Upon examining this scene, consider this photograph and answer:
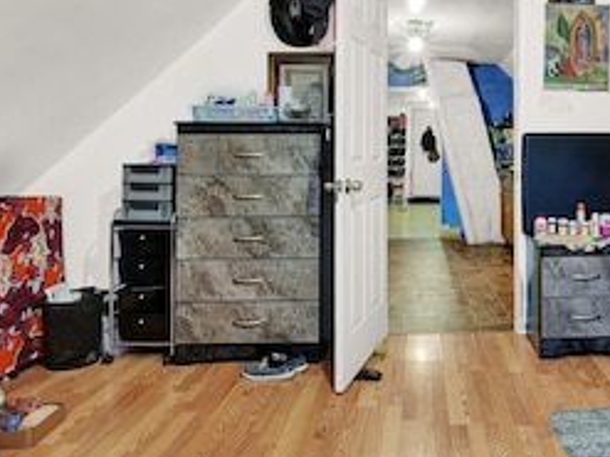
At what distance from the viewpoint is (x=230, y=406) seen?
2933 millimetres

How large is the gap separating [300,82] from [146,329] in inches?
62.9

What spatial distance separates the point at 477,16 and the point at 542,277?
285 centimetres

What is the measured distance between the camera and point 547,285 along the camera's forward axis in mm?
3182

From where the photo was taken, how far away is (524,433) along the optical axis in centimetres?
239

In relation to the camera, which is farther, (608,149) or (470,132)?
(470,132)

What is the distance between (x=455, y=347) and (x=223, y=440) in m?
1.47

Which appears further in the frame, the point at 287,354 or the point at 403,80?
the point at 403,80

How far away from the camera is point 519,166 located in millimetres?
3659

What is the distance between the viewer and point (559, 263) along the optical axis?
3161 mm

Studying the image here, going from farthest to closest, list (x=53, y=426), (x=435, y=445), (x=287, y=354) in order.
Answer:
(x=287, y=354) → (x=53, y=426) → (x=435, y=445)

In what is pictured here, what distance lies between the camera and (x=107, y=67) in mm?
3529

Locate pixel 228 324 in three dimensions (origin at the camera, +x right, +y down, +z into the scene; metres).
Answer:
(-0.34, 0.48, 3.46)

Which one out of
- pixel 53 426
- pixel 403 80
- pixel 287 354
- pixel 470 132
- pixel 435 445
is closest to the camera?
pixel 435 445

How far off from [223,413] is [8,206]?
1583 mm

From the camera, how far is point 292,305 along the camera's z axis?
342 centimetres

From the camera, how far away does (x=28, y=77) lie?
3183 millimetres

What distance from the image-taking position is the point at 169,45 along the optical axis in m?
3.75

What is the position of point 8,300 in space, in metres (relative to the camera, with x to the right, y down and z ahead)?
(-1.37, 0.33, 3.53)

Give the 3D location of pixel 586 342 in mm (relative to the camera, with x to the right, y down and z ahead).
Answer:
(1510, 613, 3206)

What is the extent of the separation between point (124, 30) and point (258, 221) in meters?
1.13

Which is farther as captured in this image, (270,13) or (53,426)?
(270,13)

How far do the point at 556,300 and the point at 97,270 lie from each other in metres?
2.64
